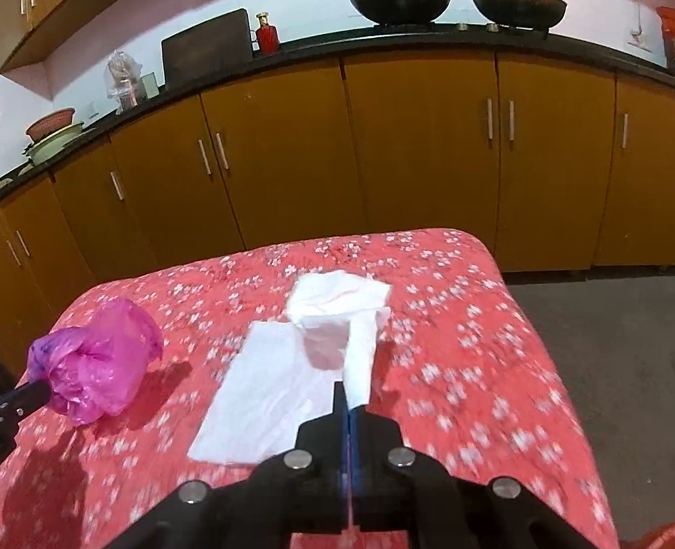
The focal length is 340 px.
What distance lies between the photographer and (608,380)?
640 mm

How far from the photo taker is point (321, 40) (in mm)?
1116

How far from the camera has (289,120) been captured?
2.650 feet

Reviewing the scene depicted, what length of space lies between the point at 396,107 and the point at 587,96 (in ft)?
1.783

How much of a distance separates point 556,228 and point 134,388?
1.075 metres

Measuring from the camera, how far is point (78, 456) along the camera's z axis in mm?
177

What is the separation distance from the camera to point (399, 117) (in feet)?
2.540

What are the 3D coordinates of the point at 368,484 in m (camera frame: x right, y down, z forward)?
(0.007, 0.050, 0.069)

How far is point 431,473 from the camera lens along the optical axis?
0.223 feet

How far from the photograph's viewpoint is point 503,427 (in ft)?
0.525

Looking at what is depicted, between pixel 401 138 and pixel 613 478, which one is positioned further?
pixel 401 138

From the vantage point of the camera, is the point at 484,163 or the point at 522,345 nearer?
the point at 522,345

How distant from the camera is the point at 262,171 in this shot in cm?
89.2

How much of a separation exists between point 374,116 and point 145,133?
0.672m

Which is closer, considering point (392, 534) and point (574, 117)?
point (392, 534)

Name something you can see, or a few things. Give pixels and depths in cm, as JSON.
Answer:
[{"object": "white paper", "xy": [271, 389], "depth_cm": 21.3}]

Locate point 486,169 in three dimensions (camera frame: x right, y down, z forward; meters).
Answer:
(0.395, -0.290, 0.813)

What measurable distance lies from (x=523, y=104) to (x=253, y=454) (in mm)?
921
